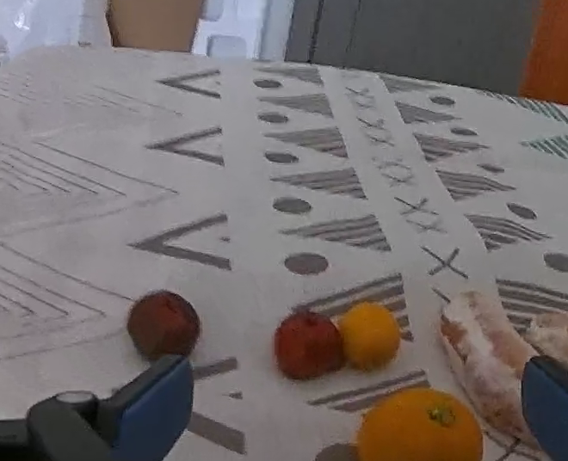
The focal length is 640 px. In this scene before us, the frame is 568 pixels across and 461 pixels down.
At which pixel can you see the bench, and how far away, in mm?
(23, 199), 284 mm

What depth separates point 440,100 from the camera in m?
0.439

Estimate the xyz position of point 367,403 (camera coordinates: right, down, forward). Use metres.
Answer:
(0.028, 0.060, 0.216)

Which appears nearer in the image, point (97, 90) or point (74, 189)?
point (74, 189)

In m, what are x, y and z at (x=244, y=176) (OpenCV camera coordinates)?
(-0.020, -0.027, 0.321)

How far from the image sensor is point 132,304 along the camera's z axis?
239mm

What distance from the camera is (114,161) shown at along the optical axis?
0.319m

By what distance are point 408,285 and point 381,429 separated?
0.092 meters

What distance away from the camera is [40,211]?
0.913 ft

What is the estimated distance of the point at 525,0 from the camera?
1.555 m

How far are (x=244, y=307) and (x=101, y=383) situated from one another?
64mm

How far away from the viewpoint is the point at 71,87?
38.1 centimetres

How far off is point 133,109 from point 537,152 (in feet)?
0.833

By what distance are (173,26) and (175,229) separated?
4.554 ft

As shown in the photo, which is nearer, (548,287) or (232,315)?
(232,315)

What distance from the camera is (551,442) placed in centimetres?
11.4

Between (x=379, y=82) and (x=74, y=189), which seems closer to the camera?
(x=74, y=189)

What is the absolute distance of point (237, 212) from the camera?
29.3 centimetres
